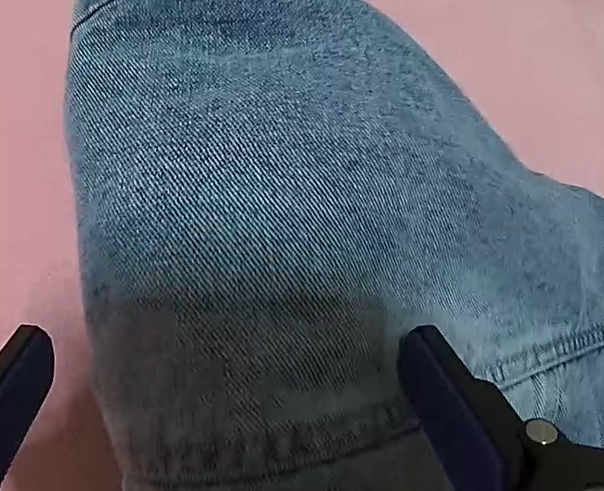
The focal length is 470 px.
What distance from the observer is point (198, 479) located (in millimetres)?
97

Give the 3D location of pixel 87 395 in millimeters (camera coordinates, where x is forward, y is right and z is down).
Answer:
(155, -76, 57)

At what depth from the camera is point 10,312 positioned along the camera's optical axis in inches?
5.91

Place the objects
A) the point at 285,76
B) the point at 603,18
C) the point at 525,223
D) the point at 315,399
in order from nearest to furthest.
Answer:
the point at 315,399 < the point at 285,76 < the point at 525,223 < the point at 603,18

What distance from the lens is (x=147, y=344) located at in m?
0.102

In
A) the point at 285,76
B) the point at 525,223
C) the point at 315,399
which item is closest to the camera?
the point at 315,399

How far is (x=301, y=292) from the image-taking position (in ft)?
0.363

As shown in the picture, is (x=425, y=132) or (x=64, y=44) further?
(x=64, y=44)

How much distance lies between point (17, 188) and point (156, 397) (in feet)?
0.378

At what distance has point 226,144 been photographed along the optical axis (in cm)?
11.4

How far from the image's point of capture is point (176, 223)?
0.350 feet

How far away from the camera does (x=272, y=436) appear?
101 mm

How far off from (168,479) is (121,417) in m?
0.019

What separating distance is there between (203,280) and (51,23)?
171mm

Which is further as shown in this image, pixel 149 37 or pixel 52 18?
pixel 52 18

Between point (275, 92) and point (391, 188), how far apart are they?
0.137 feet

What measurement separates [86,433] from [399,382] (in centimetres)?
11.4

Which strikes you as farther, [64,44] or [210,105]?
[64,44]

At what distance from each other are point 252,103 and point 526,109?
0.244 meters

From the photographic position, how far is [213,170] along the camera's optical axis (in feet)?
0.365

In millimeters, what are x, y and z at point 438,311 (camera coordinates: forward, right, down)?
(130, 39, 19)

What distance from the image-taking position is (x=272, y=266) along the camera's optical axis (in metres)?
0.110

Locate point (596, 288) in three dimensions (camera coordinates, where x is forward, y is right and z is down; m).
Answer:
(0.179, 0.132, 0.022)
